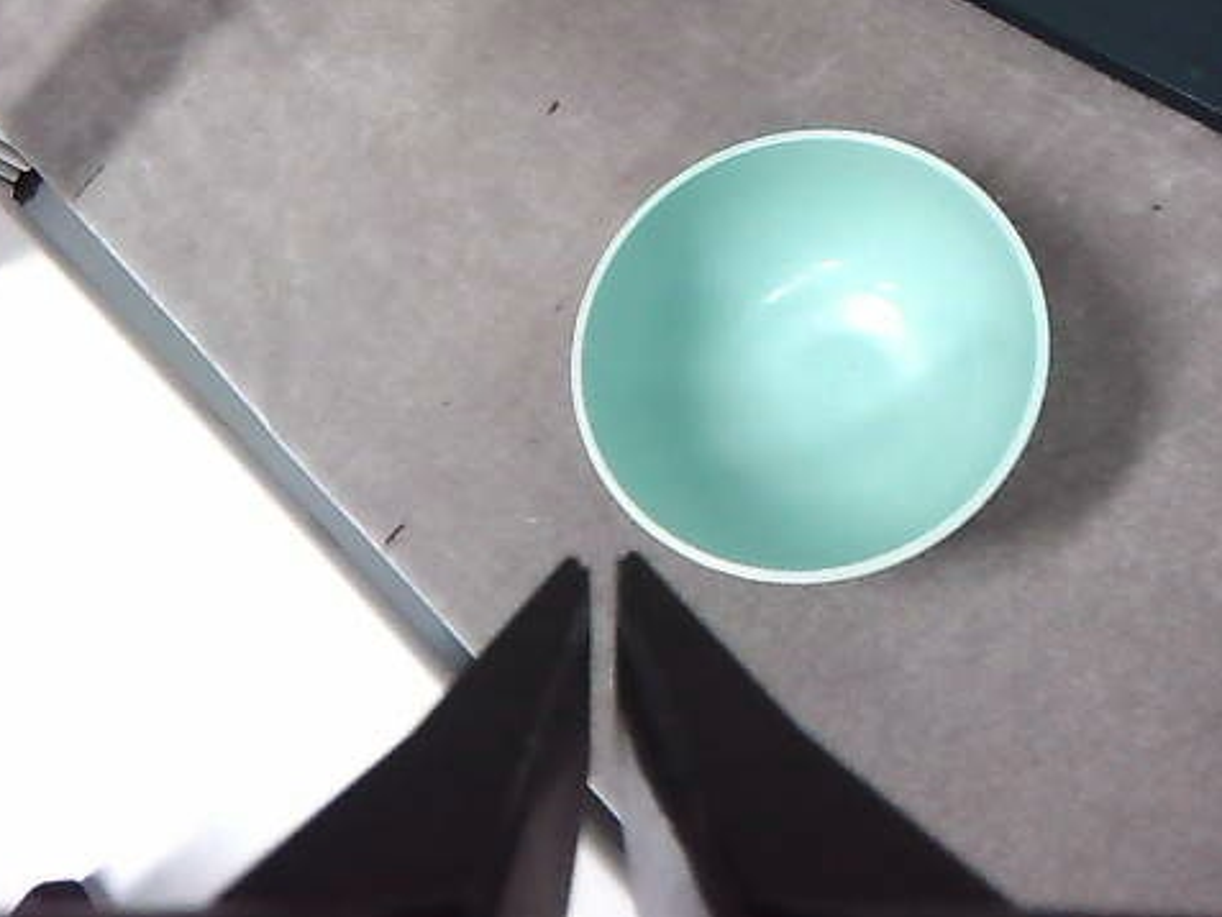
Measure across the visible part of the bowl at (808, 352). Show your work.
True size ≈ 11.8 cm
Opposite edges: (572, 357), (1049, 357)
Size in pixels = 1049 − 572 = 477 px
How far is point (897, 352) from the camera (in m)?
0.33
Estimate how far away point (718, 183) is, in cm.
31.6
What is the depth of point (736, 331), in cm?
34.5
